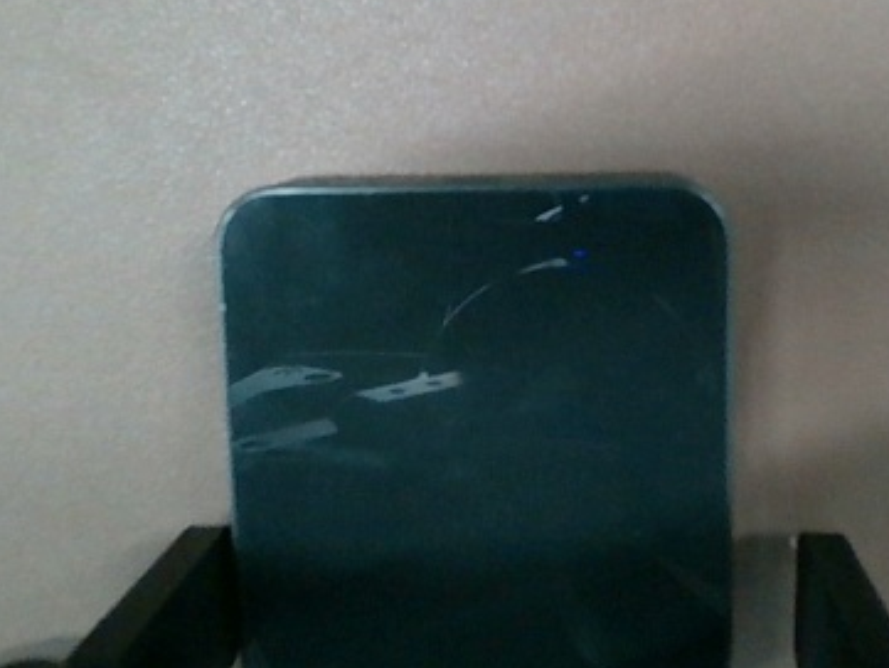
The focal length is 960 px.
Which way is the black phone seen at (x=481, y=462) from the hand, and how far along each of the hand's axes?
The fingertips need to go 0.5 centimetres left, 2.6 centimetres up and 2.2 centimetres back.
